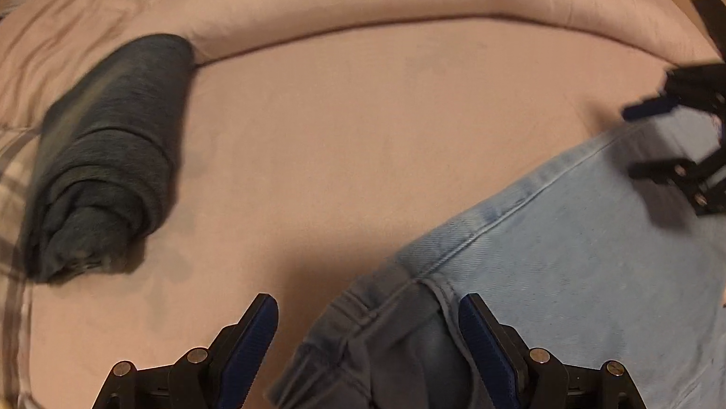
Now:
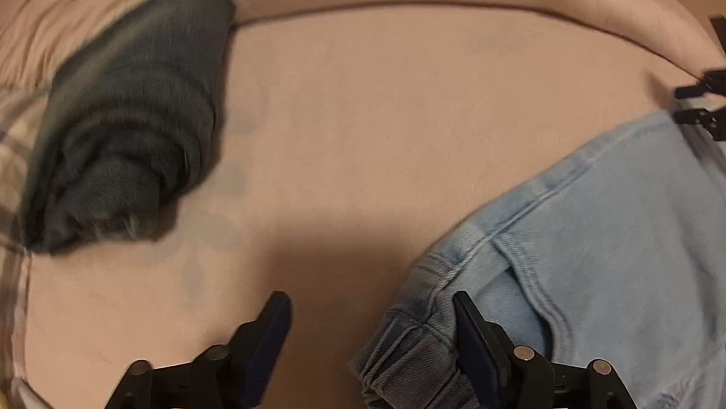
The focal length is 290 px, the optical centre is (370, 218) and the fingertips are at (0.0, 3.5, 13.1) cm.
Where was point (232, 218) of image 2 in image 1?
[186, 253]
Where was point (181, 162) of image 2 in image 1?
[142, 208]
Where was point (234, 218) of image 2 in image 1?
[187, 252]
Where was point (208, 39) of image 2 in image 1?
[162, 91]
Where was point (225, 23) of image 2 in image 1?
[183, 69]
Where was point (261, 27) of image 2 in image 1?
[219, 66]
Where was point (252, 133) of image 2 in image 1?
[203, 175]
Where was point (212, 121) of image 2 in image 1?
[167, 170]
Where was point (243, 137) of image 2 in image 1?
[195, 180]
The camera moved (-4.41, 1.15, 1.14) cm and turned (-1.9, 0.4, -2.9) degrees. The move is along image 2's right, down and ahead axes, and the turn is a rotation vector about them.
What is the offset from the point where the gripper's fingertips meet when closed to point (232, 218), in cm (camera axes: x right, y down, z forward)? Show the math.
In image 1: (186, 253)
Lens distortion: too large to triangulate
Estimated depth ≈ 13.8 cm
Right of the camera ≈ -7.1 cm
Down from the camera ≈ 0.0 cm
From the fingertips = (right, down, depth) - fingertips = (-7.1, 0.0, 13.8) - (0.0, 3.5, 13.1) = (-7.1, -3.5, 0.7) cm
Is that point where the fingertips would close? no
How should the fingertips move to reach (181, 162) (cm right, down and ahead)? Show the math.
In image 1: (142, 208)
Lens distortion: too large to triangulate
Estimated depth ≈ 13.8 cm
Right of the camera ≈ -10.8 cm
Down from the camera ≈ -3.2 cm
From the fingertips = (right, down, depth) - fingertips = (-10.8, -3.2, 13.8) - (0.0, 3.5, 13.1) = (-10.8, -6.7, 0.7) cm
Is that point where the fingertips would close? no
